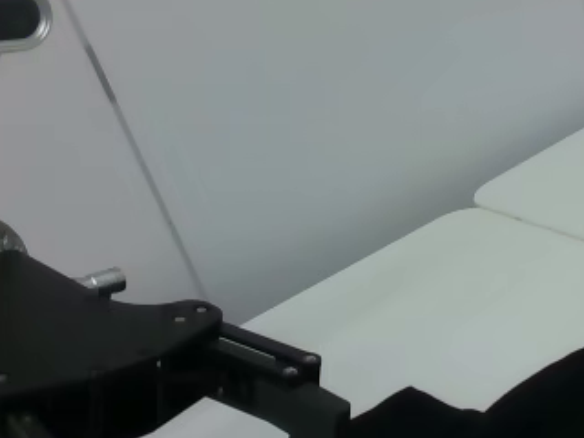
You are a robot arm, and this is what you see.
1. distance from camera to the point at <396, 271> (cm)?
About 80.1cm.
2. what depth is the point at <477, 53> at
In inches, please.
About 35.2in.
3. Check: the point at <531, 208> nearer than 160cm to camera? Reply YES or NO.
YES.
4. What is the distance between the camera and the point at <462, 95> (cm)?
About 90.0cm.
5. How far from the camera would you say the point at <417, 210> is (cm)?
About 90.9cm.
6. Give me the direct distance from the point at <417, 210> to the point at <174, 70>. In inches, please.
About 9.2in.
